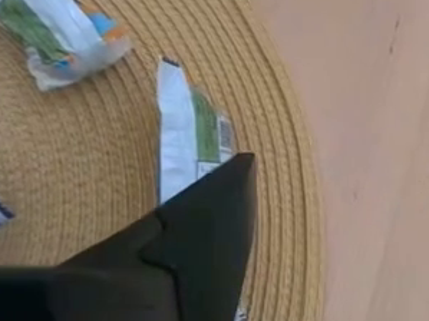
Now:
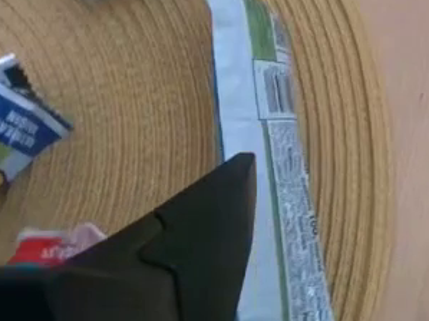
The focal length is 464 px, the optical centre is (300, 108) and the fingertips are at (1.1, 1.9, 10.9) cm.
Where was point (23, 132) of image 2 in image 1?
out of view
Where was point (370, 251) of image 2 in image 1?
out of view
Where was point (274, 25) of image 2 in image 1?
[220, 127]
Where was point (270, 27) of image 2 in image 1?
[216, 129]
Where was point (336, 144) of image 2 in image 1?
[272, 240]
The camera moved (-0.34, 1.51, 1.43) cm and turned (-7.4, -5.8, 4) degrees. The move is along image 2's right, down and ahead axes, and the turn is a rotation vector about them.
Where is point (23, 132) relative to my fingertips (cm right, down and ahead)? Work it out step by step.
Same point in image 1: out of view, so can't triangulate
Estimated depth ≈ 13.5 cm
Right of the camera = (x - centre x) · depth / focal length = (23 - 300) · 13.5 / 464 = -8.1 cm
Down from the camera = (y - centre y) · depth / focal length = (132 - 108) · 13.5 / 464 = 0.7 cm
Offset = (right, down, depth) - fingertips = (-8.1, 0.7, 13.5) - (1.1, 1.9, 10.9) = (-9.2, -1.2, 2.6) cm
Would closing now pinch that exact spot? no
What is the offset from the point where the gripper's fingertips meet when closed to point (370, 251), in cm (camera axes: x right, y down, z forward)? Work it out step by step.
Same point in image 1: out of view, so can't triangulate
Estimated depth ≈ 17.7 cm
Right of the camera = (x - centre x) · depth / focal length = (370 - 300) · 17.7 / 464 = 2.7 cm
Down from the camera = (y - centre y) · depth / focal length = (251 - 108) · 17.7 / 464 = 5.5 cm
Offset = (right, down, depth) - fingertips = (2.7, 5.5, 17.7) - (1.1, 1.9, 10.9) = (1.6, 3.6, 6.8) cm
Would closing now pinch that exact spot? no
